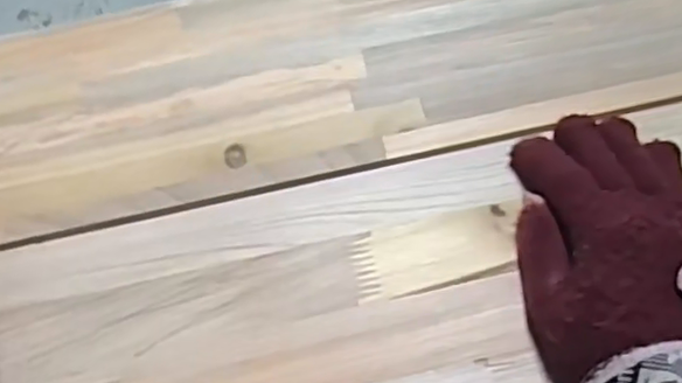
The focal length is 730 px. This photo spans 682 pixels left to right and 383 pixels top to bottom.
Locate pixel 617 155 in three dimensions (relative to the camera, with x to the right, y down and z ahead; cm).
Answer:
(15.1, -1.9, 39.7)

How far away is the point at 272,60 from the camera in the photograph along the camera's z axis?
1.530ft

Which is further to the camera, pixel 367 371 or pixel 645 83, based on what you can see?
pixel 645 83

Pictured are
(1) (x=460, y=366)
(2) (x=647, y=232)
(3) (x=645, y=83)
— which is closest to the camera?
(2) (x=647, y=232)

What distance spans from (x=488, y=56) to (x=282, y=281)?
0.19m

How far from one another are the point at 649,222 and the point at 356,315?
6.16 inches

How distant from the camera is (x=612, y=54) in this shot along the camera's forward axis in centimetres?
44.8

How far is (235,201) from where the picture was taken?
1.407 feet

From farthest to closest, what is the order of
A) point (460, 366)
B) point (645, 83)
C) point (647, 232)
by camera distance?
point (645, 83)
point (460, 366)
point (647, 232)

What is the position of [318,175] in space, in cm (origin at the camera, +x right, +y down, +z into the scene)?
(-1.3, -0.9, 43.1)

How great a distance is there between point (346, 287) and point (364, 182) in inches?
2.51

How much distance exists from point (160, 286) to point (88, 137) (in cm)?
11.1

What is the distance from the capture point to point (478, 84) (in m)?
0.45

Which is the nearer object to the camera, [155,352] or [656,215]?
[656,215]

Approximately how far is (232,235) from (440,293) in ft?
0.40

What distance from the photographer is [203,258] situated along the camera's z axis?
0.42 meters

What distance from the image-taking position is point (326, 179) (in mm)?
429

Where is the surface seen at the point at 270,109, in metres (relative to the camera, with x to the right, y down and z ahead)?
(-0.043, -0.051, 0.451)

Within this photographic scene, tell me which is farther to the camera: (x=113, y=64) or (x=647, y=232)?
(x=113, y=64)

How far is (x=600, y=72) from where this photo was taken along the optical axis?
0.44m

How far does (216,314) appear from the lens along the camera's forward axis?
402 millimetres

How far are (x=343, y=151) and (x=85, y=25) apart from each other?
0.644 feet

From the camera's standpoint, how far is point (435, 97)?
1.457 feet
